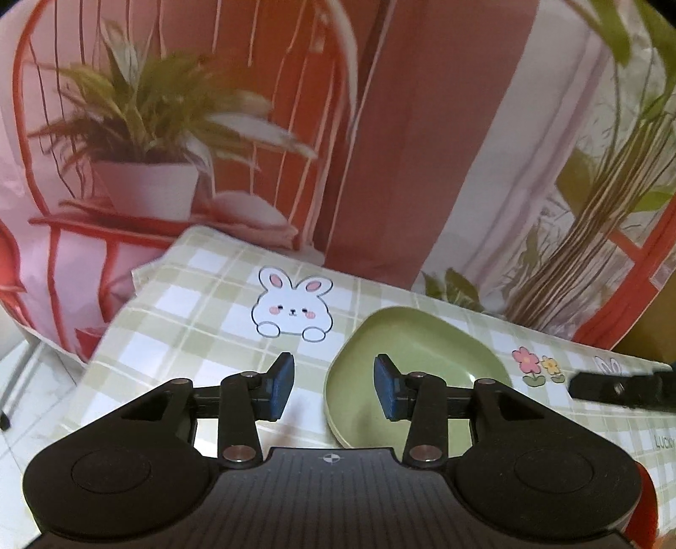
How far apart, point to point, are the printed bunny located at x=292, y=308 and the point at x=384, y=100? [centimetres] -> Straight line: 20.3 centimetres.
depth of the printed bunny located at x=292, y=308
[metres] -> The depth is 0.290 metres.
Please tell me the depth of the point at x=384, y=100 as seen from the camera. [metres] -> 0.230 metres.
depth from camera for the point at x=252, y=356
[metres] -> The point at x=252, y=356 sits about 0.243 metres away.
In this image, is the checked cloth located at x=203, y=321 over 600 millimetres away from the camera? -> nope
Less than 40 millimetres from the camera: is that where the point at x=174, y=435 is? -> nope
